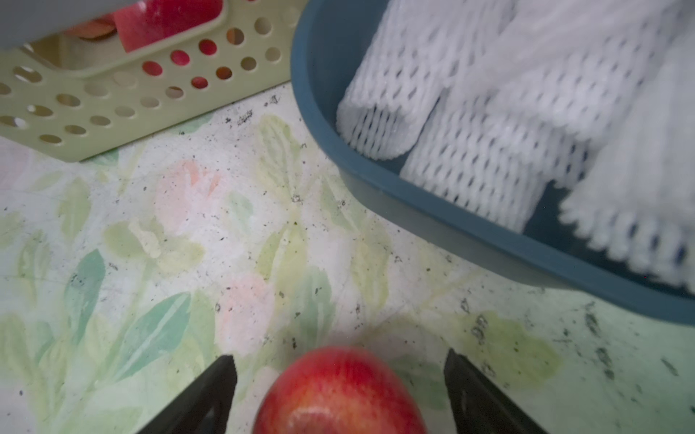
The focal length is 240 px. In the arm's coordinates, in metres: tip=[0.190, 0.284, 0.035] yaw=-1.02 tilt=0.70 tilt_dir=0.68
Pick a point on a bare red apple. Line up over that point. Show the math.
Bare red apple: at (338, 394)
Going straight down, the gripper lands at: (342, 365)
Gap right in the picture ~ 0.000 m
Gap up in the picture ~ -0.004 m
Picture right, in the arm's axes = (cos(yaw), sin(yaw)) = (cos(-1.02), sin(-1.02)) = (0.523, -0.852)
Picture up, in the arm's axes = (-sin(yaw), cos(yaw)) = (0.852, 0.523)
Move = gap right * picture right + gap up * picture up = 0.000 * (0.523, -0.852) + (-0.004) * (0.852, 0.523) = (-0.003, -0.002) m
Target = tip + move = (0.190, 0.284) + (-0.003, -0.002) = (0.187, 0.282) m
Distance to move = sqrt((-0.003)**2 + (-0.002)**2) = 0.004 m
Lined up already (within 0.02 m)? 0.004 < 0.02, so yes
